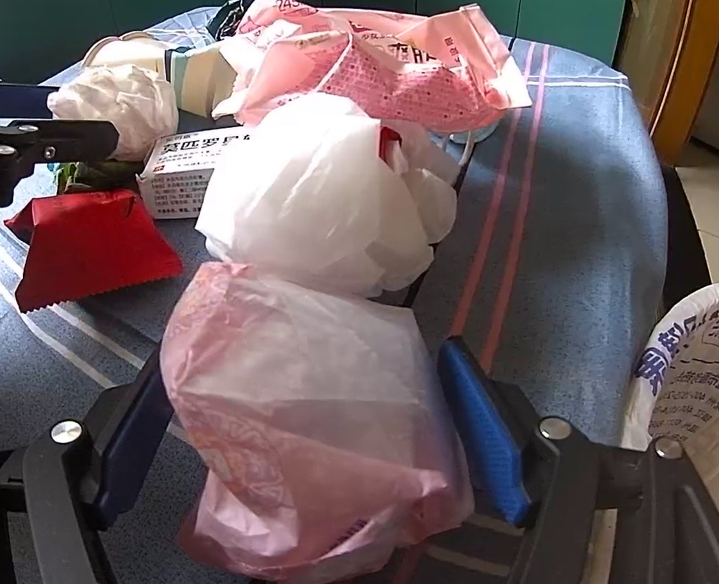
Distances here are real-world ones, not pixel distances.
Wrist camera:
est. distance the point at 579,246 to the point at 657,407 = 85 millimetres.
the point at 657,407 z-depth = 147 millimetres.
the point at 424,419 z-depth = 87 millimetres.
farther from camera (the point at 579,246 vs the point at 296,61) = The point at 579,246.
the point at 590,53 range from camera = 1335 millimetres.
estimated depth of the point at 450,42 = 173 millimetres.
